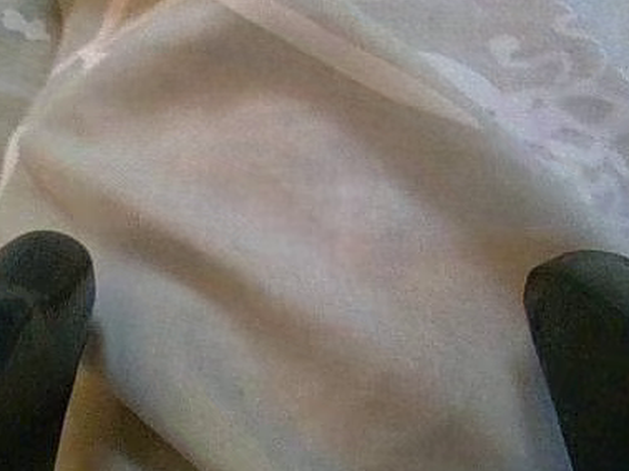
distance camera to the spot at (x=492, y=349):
10 cm.
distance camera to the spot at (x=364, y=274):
10 cm.
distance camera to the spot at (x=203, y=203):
11 cm.
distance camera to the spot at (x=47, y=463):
8 cm.
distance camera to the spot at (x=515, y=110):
12 cm.
